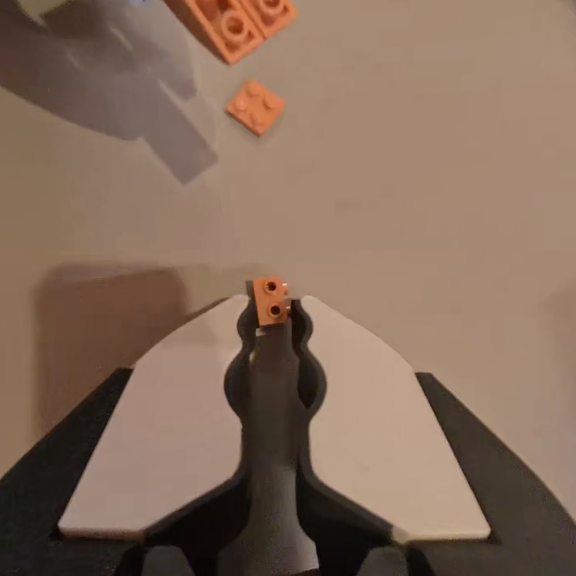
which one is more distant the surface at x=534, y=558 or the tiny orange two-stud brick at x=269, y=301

The tiny orange two-stud brick at x=269, y=301 is further away.

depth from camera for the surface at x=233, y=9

8.3 cm from the camera.

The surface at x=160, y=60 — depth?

It's 16.3 cm away.

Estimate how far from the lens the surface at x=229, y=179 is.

That's 15.9 cm.

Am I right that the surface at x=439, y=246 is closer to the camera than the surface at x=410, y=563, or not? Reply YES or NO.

NO.

